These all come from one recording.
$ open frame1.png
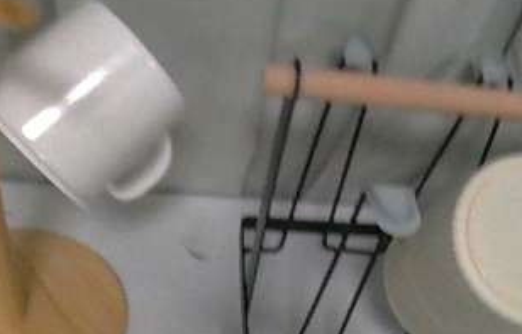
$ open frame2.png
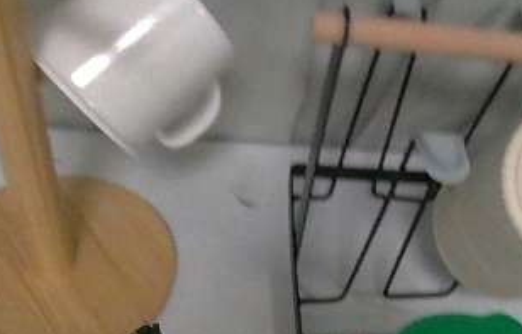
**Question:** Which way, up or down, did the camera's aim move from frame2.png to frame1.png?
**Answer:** Up

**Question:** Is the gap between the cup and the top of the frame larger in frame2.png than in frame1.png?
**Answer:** No

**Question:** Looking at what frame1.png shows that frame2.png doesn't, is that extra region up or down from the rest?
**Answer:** Up

